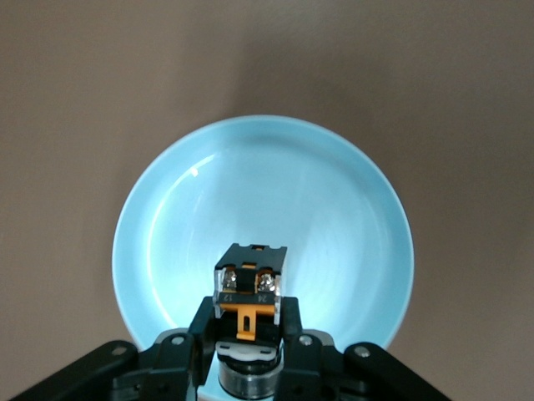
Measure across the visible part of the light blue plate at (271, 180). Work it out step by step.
True size ≈ 18.0 cm
Opposite edges: (116, 231), (410, 233)
Size in pixels = √((410 - 116)² + (233 - 231)²) = 294 px
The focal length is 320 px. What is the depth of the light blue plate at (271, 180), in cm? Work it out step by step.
Depth = focal length × true size / size in pixels = 320 × 18.0 / 294 = 19.6 cm
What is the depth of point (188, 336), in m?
0.12
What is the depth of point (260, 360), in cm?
12.7
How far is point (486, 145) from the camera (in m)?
0.21
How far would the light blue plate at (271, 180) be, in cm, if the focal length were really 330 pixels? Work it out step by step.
Depth = focal length × true size / size in pixels = 330 × 18.0 / 294 = 20.2 cm
